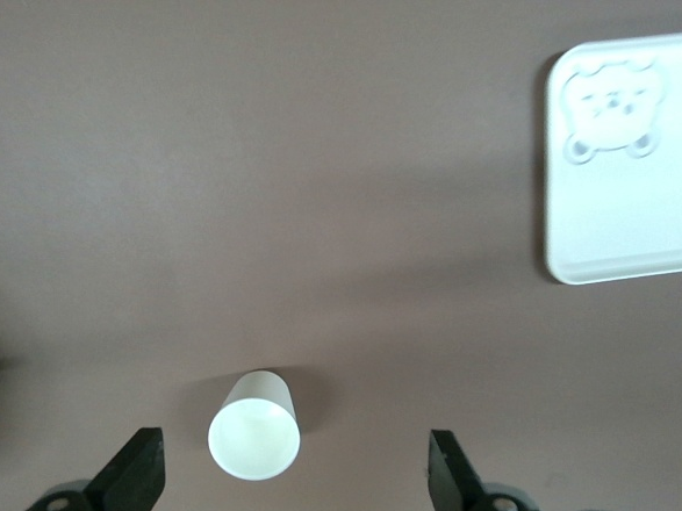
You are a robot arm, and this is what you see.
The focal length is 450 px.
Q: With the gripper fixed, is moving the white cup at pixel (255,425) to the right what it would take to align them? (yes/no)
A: Yes
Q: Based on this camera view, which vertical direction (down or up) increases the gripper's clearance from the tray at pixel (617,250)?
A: Down
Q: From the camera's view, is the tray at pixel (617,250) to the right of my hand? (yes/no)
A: Yes
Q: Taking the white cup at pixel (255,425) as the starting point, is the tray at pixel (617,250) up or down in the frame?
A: Up
